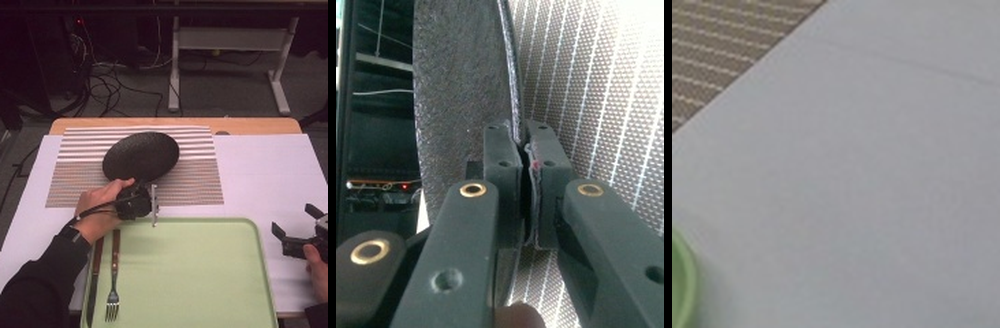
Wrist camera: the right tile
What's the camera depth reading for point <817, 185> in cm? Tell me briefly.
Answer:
I'd estimate 21.7 cm.
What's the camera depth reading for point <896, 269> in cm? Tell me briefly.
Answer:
I'd estimate 18.8 cm.
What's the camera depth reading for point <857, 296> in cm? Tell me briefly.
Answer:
I'd estimate 18.0 cm.
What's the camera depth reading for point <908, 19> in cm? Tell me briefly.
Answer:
I'd estimate 31.3 cm.
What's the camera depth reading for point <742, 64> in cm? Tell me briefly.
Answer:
I'd estimate 27.6 cm.
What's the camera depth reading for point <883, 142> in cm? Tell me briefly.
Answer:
I'd estimate 23.5 cm.
